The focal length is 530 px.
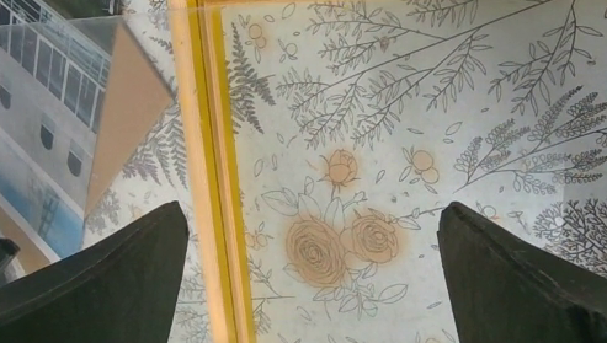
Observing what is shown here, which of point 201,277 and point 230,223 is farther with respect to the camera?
point 201,277

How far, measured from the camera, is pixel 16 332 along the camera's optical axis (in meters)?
0.07

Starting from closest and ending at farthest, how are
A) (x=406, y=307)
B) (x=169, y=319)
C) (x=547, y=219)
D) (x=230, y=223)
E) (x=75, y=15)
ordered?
(x=169, y=319)
(x=547, y=219)
(x=406, y=307)
(x=230, y=223)
(x=75, y=15)

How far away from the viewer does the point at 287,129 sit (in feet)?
0.93

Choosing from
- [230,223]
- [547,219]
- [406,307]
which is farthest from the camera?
[230,223]

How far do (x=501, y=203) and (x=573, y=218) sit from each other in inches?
1.12

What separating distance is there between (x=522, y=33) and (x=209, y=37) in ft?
0.52

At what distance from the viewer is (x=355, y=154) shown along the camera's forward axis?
0.26 meters

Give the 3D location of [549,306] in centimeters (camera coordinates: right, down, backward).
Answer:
(3.7, 2.0, -7.9)

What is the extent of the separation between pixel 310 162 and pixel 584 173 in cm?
13.0

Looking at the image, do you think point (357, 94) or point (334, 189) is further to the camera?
point (334, 189)

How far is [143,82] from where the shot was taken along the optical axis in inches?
13.04

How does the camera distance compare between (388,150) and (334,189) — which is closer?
(388,150)

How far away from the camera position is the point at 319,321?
0.31m

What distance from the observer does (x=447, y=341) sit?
0.27m

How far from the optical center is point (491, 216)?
232 mm

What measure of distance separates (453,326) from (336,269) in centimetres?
6.7

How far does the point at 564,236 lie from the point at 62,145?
13.86 inches

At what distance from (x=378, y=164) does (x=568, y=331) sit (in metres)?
0.18

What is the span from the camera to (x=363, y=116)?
0.25 metres

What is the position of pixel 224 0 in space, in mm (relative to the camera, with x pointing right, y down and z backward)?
(-40, -87, -267)

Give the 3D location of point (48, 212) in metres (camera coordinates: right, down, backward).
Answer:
(-0.214, 0.034, -0.452)

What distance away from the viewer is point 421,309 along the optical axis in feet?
0.88
